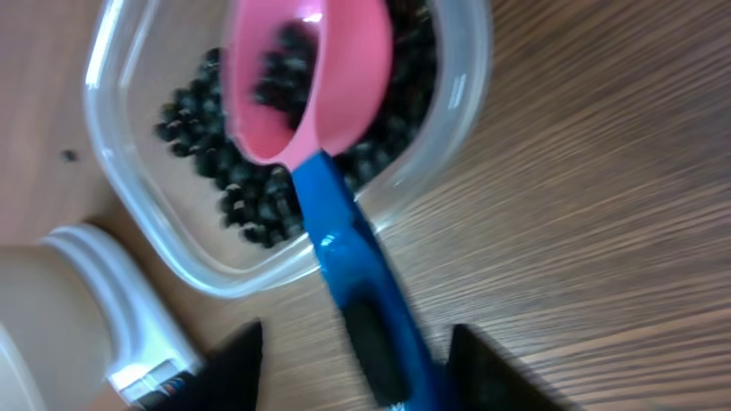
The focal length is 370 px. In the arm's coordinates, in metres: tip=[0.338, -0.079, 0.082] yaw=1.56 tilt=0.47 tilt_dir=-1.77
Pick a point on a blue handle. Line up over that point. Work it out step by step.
Blue handle: at (356, 272)
Where the gripper would land: (360, 340)
Error right in the picture ≈ -0.003 m
Error up in the picture ≈ 0.018 m
Picture right, in the arm's axes = (cos(yaw), sin(yaw)) = (cos(1.56), sin(1.56)) = (0.011, 1.000)
Picture up, in the arm's axes = (-sin(yaw), cos(yaw)) = (-1.000, 0.011)
Move = error right * picture right + error up * picture up = -0.003 * (0.011, 1.000) + 0.018 * (-1.000, 0.011) = (-0.018, -0.003) m
New position = tip + move = (0.338, -0.079) + (-0.018, -0.003) = (0.320, -0.082) m
Length of the move = sqrt((-0.018)^2 + (-0.003)^2) = 0.018 m
Lined up to begin with (within 0.02 m)? 0.018 < 0.02, so yes
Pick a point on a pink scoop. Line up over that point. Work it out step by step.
Pink scoop: at (354, 43)
Where the gripper would land: (360, 340)
Error right in the picture ≈ -0.023 m
Error up in the picture ≈ 0.074 m
Picture right, in the arm's axes = (cos(yaw), sin(yaw)) = (cos(1.56), sin(1.56)) = (0.011, 1.000)
Picture up, in the arm's axes = (-sin(yaw), cos(yaw)) = (-1.000, 0.011)
Move = error right * picture right + error up * picture up = -0.023 * (0.011, 1.000) + 0.074 * (-1.000, 0.011) = (-0.074, -0.022) m
New position = tip + move = (0.338, -0.079) + (-0.074, -0.022) = (0.264, -0.101) m
Length of the move = sqrt((-0.074)^2 + (-0.022)^2) = 0.077 m
Lined up to begin with (within 0.02 m)? 0.077 >= 0.02, so no
